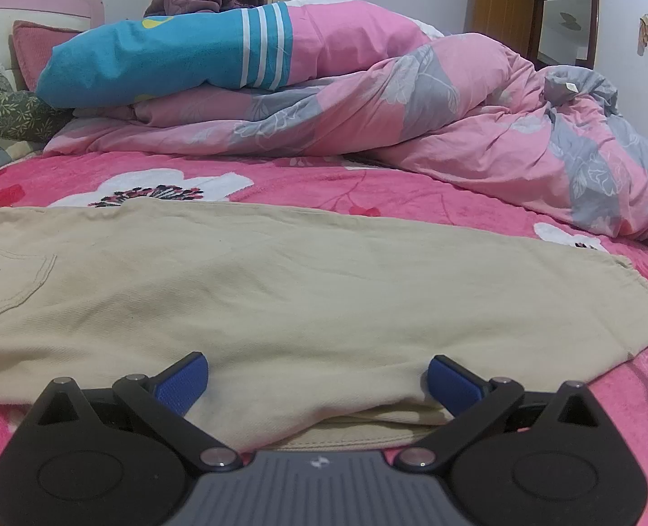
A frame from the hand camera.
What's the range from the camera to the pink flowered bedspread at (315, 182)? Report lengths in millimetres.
Around 428 mm
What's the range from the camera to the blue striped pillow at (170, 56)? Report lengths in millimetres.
Around 385 mm
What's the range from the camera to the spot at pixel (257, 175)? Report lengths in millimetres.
Around 413 mm
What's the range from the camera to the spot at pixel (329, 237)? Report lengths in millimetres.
Around 280 mm
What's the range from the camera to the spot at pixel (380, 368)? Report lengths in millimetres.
Around 147 mm
